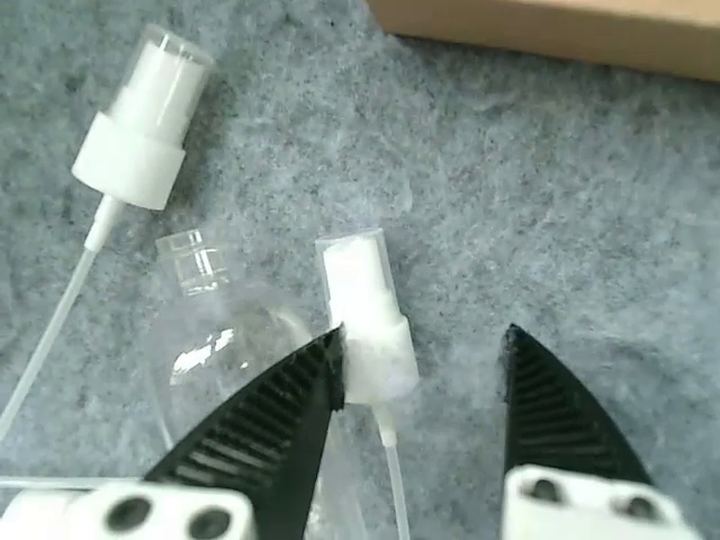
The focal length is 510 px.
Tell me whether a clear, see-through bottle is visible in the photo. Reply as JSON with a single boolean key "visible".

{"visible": true}

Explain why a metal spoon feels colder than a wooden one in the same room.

Metal conducts heat away from your hand faster than wood does, so it feels colder even at the same temperature.

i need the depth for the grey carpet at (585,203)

0.130 metres

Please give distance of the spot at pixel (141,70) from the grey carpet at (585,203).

0.114 metres

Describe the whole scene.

Two white spray pump tops with clear caps and thin tubes lie on a mottled grey, felt-like surface, with a transparent bottle between them. The dark, ridged fingers of a gripper reach in from the bottom, and part of a tan, box-like object shows at the top right. Another white item is partly visible in the bottom left corner.

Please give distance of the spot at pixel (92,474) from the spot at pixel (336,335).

0.100 metres

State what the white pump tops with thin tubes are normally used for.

They are normally fitted onto bottles to spray liquid out as a mist.

